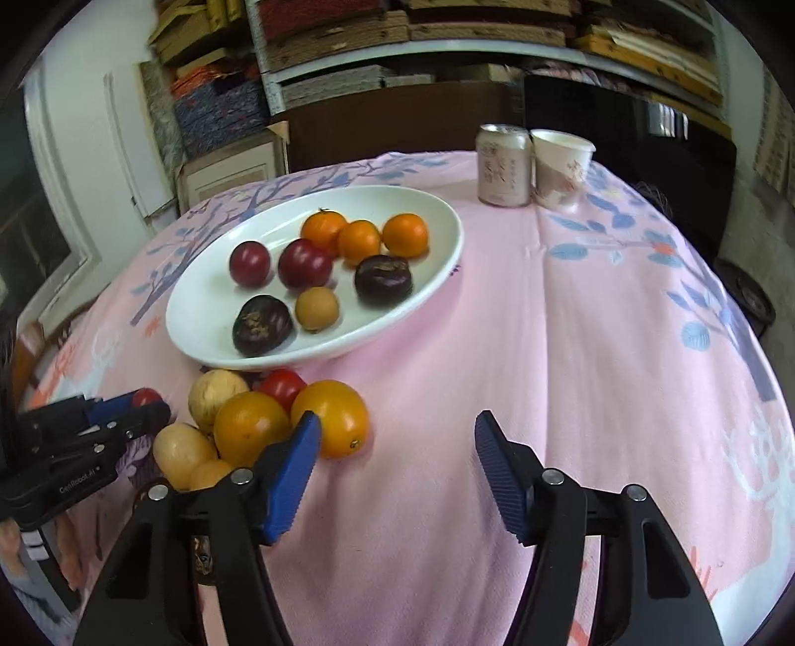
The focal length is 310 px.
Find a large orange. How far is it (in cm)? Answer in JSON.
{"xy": [321, 227], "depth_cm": 24.0}
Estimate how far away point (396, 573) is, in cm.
10.3
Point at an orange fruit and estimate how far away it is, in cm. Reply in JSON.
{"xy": [404, 234], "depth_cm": 22.4}
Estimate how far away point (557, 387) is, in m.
0.152
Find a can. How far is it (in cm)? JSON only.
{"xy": [503, 146], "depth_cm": 26.2}
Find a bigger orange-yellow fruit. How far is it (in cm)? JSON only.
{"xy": [341, 409], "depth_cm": 13.1}
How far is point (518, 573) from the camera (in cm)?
9.3
